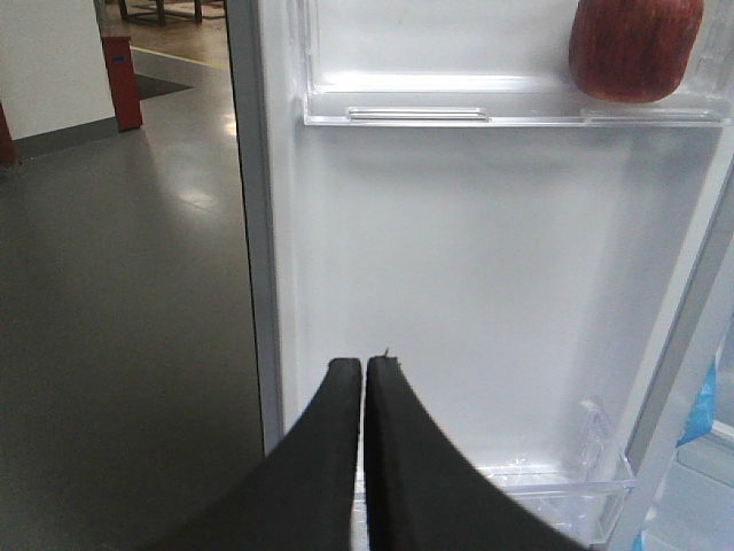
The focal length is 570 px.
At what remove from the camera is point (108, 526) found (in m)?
1.243

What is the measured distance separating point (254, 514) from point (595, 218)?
415mm

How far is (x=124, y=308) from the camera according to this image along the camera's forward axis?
1937 millimetres

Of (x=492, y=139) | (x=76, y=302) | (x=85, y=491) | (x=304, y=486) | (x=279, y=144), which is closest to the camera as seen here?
(x=304, y=486)

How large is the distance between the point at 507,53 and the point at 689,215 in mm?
176

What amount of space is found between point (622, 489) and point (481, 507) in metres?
0.468

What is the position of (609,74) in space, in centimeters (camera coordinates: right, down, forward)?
(13.5, -10.1, 31.5)

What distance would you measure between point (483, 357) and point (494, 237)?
0.118 meters

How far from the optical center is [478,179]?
0.402 meters

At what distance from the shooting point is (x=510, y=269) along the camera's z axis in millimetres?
448

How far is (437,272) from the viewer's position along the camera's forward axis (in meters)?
0.441

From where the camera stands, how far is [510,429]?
53.7cm

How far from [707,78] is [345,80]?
22.9 centimetres

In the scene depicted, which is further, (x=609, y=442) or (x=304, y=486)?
(x=609, y=442)

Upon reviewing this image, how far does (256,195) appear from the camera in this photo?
0.390 metres

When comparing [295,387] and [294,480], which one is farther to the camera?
[295,387]

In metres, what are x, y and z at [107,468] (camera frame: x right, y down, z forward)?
(-0.618, 0.508, 1.373)

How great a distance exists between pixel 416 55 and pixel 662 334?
0.292 m

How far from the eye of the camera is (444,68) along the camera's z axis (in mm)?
351

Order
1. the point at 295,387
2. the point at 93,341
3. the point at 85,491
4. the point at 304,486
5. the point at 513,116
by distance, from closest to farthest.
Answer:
the point at 304,486
the point at 513,116
the point at 295,387
the point at 85,491
the point at 93,341

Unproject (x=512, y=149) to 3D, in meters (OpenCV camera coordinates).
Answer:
(0.101, -0.074, 0.391)

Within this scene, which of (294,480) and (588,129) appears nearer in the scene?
(294,480)

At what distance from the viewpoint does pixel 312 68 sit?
328mm
